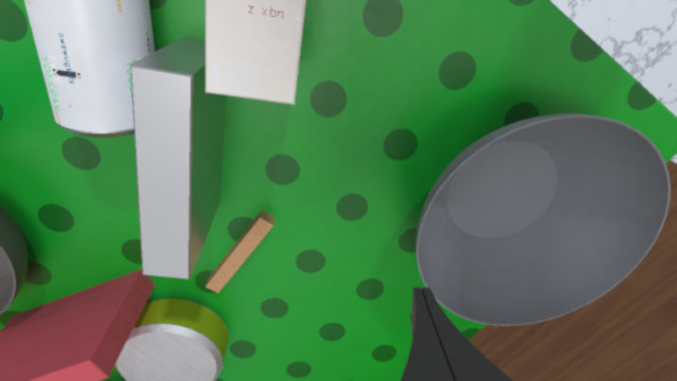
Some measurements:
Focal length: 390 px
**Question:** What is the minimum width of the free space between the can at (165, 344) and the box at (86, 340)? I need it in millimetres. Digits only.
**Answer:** 12

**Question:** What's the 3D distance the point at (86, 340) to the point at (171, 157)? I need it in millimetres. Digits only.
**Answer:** 162

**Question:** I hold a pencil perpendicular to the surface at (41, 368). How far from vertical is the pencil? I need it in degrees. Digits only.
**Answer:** 90

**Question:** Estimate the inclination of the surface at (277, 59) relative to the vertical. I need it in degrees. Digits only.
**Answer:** 90

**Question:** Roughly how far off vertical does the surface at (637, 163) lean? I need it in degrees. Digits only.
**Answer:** 25

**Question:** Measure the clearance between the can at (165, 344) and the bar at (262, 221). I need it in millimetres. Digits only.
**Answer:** 25

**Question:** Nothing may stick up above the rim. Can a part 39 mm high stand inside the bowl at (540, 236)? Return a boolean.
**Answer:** True

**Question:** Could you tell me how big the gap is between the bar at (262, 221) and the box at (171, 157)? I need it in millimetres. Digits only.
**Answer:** 28

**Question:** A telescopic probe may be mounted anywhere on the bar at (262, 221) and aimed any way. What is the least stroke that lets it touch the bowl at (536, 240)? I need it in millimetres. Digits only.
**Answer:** 103

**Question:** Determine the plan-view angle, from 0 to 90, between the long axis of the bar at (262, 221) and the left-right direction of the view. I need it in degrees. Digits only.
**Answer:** 52

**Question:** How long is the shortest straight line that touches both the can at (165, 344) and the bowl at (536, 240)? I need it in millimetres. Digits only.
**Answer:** 175

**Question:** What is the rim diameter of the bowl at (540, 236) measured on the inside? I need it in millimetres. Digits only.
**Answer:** 153

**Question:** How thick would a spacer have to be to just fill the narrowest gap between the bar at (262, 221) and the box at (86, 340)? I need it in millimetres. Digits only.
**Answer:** 43

